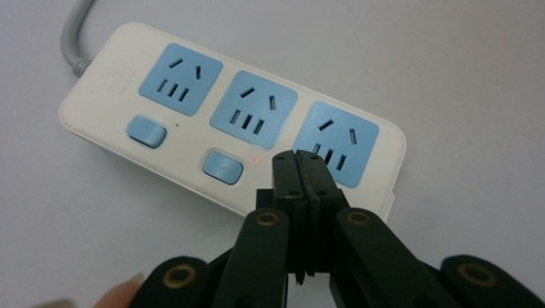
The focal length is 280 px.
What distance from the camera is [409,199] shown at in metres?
0.15

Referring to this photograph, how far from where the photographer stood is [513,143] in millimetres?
162

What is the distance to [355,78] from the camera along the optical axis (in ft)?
0.57

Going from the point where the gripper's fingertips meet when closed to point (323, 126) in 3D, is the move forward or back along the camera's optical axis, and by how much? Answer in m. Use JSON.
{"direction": "forward", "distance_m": 0.021}

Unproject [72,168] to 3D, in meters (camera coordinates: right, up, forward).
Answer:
(-0.116, -0.008, 0.161)

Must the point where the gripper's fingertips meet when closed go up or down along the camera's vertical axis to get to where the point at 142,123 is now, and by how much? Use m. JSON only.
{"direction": "up", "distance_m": 0.022}

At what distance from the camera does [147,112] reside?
0.455ft

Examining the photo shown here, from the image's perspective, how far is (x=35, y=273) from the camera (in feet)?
0.47

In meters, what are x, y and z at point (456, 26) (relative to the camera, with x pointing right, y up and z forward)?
(0.124, 0.086, 0.186)

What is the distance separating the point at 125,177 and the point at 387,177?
0.461 feet

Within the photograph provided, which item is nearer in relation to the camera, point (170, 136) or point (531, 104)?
point (170, 136)

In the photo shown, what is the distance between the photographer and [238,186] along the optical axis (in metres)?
0.13

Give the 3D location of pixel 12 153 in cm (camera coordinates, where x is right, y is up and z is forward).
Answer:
(-15.5, 0.1, 16.4)

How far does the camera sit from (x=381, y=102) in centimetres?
17.1

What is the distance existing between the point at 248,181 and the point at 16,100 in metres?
0.16

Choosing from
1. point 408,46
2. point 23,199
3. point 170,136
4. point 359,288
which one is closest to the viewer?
point 359,288

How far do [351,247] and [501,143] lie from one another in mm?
156

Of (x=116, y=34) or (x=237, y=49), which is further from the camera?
(x=237, y=49)

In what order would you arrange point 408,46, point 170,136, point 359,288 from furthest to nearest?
point 408,46 > point 170,136 > point 359,288

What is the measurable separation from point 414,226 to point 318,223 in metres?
0.10

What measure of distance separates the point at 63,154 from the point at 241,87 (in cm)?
11.5

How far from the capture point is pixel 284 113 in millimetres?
136

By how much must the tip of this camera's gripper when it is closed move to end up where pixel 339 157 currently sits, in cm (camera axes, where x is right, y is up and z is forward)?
(2.2, 0.6, 1.7)

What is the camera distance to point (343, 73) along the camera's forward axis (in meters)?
0.18

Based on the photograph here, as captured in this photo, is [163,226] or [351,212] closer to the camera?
[351,212]

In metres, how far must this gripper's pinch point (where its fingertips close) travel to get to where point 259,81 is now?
0.06

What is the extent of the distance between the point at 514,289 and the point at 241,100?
118mm
